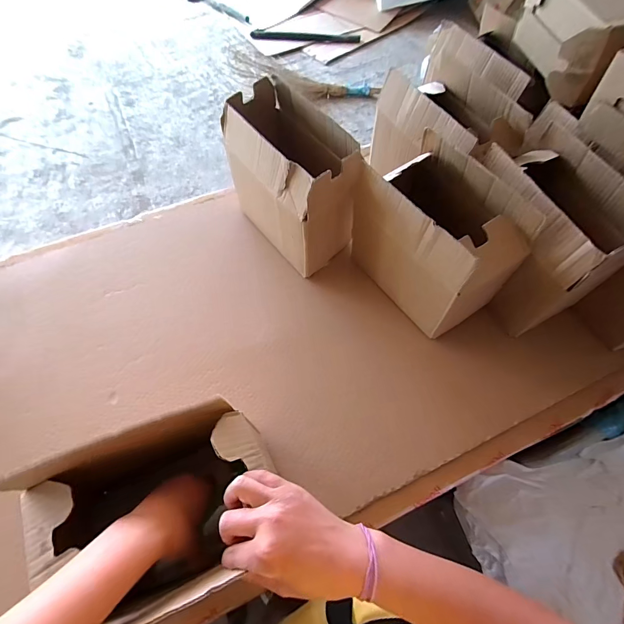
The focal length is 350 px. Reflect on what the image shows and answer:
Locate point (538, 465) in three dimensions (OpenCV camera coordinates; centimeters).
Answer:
(49.9, 33.8, 76.7)

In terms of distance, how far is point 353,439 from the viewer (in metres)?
0.528

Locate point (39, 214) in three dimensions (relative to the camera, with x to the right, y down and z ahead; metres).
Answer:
(-1.326, -0.475, 1.695)

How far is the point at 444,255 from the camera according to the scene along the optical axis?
0.445 meters

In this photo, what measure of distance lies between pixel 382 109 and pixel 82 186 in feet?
5.842

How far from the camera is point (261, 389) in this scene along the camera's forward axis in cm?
56.6

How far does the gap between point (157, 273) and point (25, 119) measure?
2190 millimetres

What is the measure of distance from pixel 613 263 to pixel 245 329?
22.94 inches

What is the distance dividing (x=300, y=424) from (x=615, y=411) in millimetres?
648

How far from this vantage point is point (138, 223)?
73.0 centimetres

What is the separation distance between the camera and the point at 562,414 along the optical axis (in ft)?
1.803

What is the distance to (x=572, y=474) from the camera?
772mm

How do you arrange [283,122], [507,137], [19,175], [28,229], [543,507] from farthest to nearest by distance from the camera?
[19,175] > [28,229] > [543,507] > [283,122] > [507,137]

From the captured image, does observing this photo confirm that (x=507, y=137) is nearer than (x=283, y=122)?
Yes

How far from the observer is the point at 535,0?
55.4 cm

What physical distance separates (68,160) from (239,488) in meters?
2.246

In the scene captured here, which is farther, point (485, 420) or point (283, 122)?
point (283, 122)

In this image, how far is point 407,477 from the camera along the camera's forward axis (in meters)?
0.503

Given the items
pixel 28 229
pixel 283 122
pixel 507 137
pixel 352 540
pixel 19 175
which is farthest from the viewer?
pixel 19 175

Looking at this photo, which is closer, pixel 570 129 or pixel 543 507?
pixel 570 129

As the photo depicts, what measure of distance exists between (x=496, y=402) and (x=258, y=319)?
0.414 meters

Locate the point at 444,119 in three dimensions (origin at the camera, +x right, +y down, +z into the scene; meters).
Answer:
(0.203, -0.297, 0.536)

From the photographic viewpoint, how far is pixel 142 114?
6.805ft
